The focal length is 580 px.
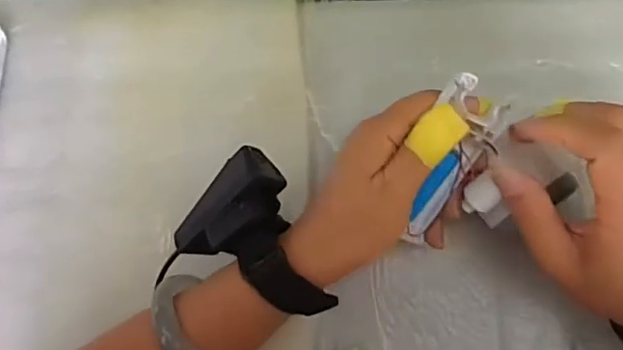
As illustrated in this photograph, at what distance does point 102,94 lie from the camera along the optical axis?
41.5cm

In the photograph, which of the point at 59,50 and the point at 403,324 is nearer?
the point at 403,324

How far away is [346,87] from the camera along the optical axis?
1.330 feet

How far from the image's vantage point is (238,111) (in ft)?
1.33

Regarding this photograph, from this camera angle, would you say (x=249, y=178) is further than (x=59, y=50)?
No

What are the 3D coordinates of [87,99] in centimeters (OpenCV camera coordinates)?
(-15.7, -5.3, 41.7)

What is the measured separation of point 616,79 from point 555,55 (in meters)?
0.04

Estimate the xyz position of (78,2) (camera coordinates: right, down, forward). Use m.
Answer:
(-0.167, -0.124, 0.426)

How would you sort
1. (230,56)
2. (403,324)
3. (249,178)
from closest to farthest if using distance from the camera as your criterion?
(249,178) < (403,324) < (230,56)

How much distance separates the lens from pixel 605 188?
0.27 metres

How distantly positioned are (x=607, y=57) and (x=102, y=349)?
0.38 meters

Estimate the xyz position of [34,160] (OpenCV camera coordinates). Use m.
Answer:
(-0.193, -0.010, 0.413)

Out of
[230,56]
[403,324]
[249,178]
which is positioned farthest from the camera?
[230,56]

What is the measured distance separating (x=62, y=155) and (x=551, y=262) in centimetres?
32.7

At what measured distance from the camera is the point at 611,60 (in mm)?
391

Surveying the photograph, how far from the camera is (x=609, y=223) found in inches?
10.68

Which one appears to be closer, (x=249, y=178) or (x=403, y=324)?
(x=249, y=178)

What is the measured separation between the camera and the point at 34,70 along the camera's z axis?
0.42 meters

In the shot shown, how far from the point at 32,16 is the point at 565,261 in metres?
0.39

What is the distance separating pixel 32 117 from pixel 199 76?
122mm

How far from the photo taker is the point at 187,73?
41.1cm

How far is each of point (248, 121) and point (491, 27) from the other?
0.605 ft

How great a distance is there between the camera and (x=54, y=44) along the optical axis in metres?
0.42
